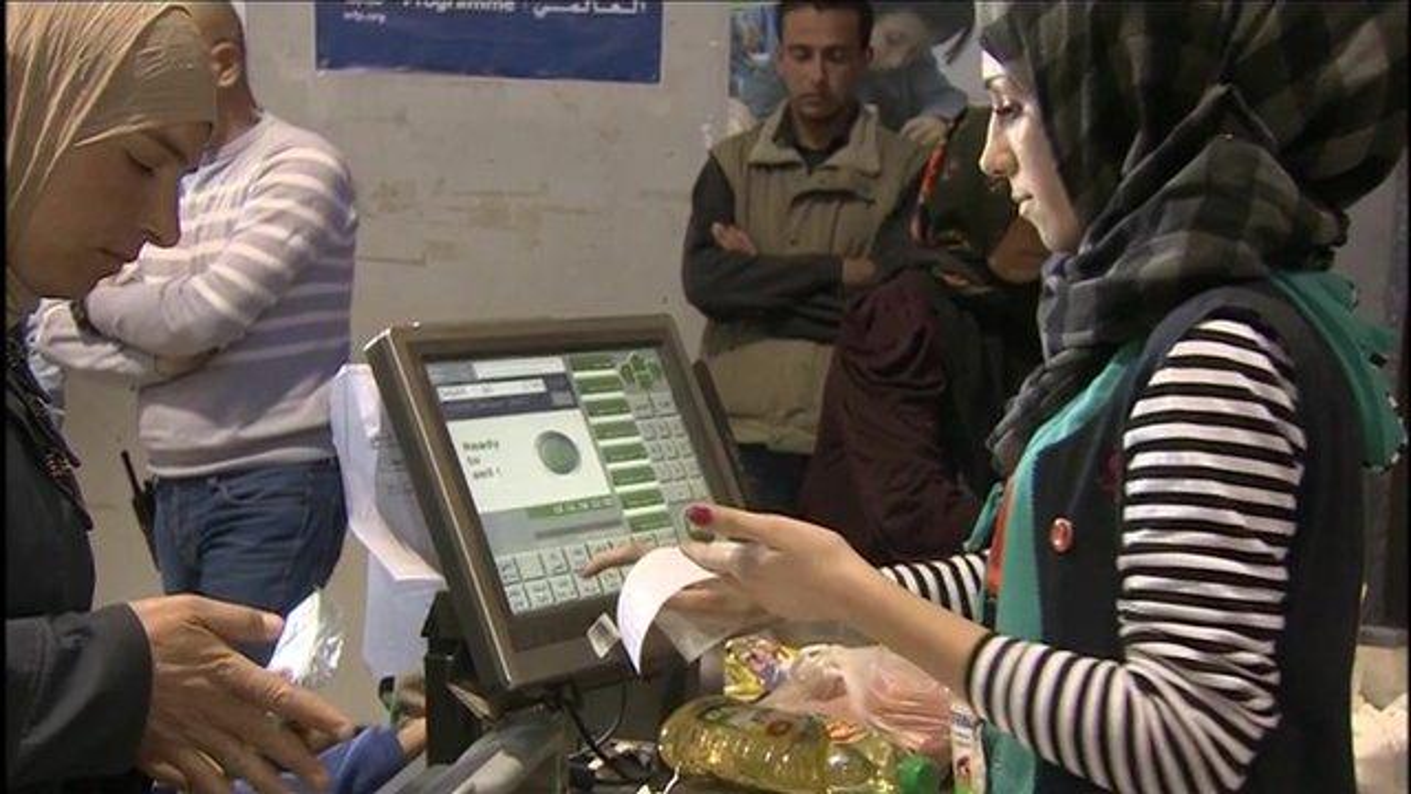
Using depth, how far is the plastic bag at column 869, row 695 from the striped black and white sleeve at column 944, row 581?
Answer:
That's roughly 0.7 feet.
Compared with the striped black and white sleeve at column 944, row 581, is the black sleeve at column 746, row 272 farther from the camera?
Answer:
Yes
The printed receipt at column 653, row 596 and the point at column 195, row 265: how much farther off is the second one?
Answer:
Something like 5.1 feet.
Which would the camera see as farther away: the point at column 1059, row 212 or the plastic bag at column 869, row 695?
Answer:
The plastic bag at column 869, row 695 is further away.
Out of the point at column 803, row 184 and the point at column 230, row 680, which is closer in?
Answer:
The point at column 230, row 680 is closer to the camera.
how far is the printed receipt at column 653, row 596 from the point at column 230, row 680 in real life
Answer:
The distance is about 1.5 feet.
